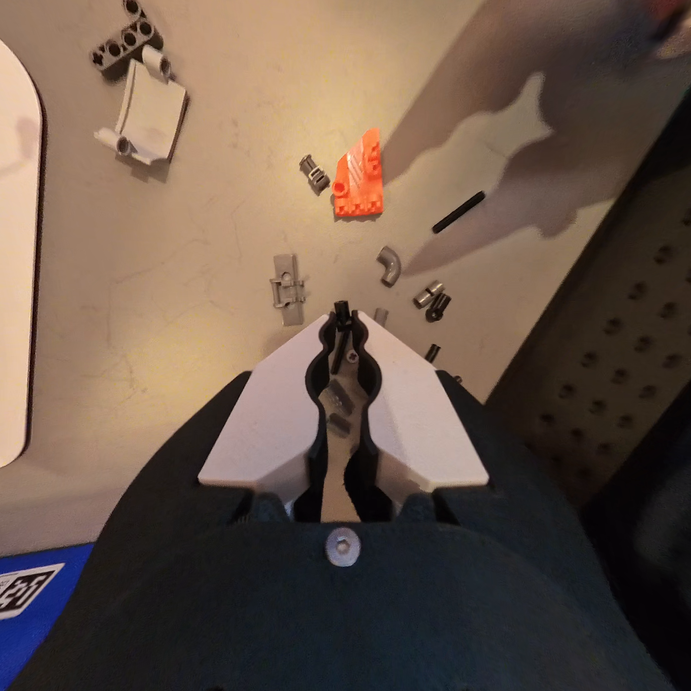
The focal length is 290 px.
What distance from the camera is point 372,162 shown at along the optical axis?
0.472ft

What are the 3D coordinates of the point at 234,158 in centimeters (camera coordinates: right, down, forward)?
(-5.5, -9.3, 14.4)

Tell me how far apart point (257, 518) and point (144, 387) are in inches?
6.09

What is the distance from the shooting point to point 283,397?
0.09 meters

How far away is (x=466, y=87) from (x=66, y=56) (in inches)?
7.27

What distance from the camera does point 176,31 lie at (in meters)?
0.13

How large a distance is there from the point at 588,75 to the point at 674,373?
0.17m

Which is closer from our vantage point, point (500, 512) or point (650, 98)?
point (500, 512)

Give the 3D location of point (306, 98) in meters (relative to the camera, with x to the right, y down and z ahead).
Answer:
(-0.019, -0.119, 0.140)

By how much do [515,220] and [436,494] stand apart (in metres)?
0.16

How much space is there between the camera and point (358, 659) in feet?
0.12

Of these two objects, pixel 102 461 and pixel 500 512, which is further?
pixel 102 461

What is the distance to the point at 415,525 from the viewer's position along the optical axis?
2.05 inches

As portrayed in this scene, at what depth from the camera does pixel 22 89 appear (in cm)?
12.7

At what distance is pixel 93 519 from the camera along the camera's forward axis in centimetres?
19.3

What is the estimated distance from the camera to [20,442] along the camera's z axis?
0.17m

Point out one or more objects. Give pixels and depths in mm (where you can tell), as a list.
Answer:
- grey link (288, 289): 160 mm
- bench (149, 299): 159 mm
- black pin (341, 308)
